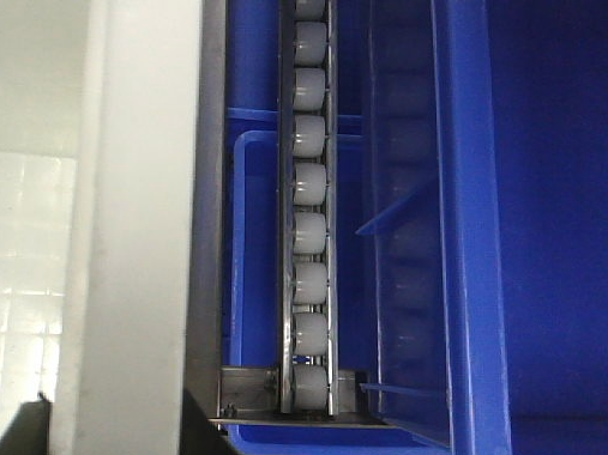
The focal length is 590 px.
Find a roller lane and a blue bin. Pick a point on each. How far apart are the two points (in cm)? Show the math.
Roller lane: pixel (311, 216), depth ≈ 41.4 cm
Blue bin: pixel (525, 240), depth ≈ 41.3 cm
Gap in the image plane ≈ 14.9 cm
Depth gap = 41.4 - 41.3 = 0.1 cm
Distance = √(gap in the image plane² + depth gap²) = √(14.9² + 0.1²) = 14.9 cm
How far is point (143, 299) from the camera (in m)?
0.090
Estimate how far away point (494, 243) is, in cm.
21.3
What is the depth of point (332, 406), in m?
0.378
